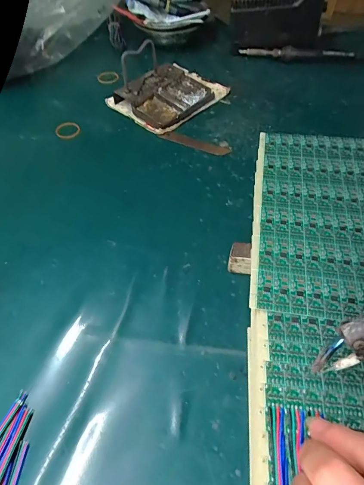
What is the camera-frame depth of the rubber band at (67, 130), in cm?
44.3
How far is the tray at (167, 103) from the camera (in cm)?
47.4
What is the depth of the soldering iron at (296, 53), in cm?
53.4
